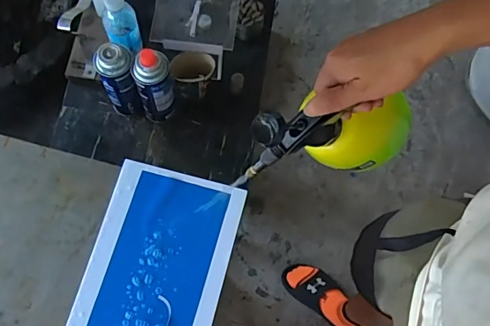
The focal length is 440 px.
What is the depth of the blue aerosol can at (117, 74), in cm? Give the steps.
Opposite edges: (109, 42), (123, 115)
Actual size: about 14.2 cm
Size in the image = sqrt((123 - 109)^2 + (115 - 42)^2) = 74 px
Depth = focal length * actual size / size in the image = 440 * 14.2 / 74 = 84.4 cm
